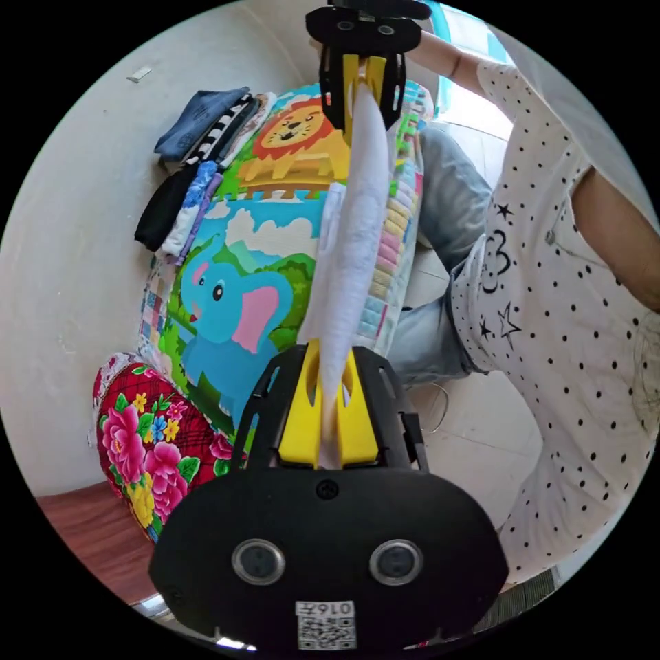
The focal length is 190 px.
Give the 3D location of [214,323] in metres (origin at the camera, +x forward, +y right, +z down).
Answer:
(0.536, -0.372, -0.038)

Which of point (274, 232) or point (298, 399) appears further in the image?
point (274, 232)

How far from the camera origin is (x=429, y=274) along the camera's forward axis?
955 mm

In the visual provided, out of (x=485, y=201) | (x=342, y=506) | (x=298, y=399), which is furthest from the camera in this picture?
(x=485, y=201)

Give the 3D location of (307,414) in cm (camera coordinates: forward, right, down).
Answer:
(7.4, -1.1, 3.2)

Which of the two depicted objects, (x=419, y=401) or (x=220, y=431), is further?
(x=419, y=401)

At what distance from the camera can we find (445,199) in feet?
1.45

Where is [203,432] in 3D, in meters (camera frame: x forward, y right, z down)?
(0.469, -0.402, 0.295)

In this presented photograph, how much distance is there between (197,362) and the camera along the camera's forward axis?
0.56m

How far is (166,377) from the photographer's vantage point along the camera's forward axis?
0.63m

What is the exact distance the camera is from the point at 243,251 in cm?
50.3

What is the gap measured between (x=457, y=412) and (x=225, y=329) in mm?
1194

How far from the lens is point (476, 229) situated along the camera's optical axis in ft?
1.45

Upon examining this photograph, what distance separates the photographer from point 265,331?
0.47 metres

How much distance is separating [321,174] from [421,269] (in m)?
0.76

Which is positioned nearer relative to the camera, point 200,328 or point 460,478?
point 200,328

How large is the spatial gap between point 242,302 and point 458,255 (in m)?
0.69

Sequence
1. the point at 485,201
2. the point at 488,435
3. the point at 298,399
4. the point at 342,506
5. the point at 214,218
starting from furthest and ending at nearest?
the point at 488,435 → the point at 214,218 → the point at 485,201 → the point at 298,399 → the point at 342,506

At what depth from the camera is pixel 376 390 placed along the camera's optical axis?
0.08m

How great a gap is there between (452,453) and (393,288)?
108.3 centimetres

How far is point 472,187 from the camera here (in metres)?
0.37

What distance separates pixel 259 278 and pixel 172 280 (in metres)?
0.52

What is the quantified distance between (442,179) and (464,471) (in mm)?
1462
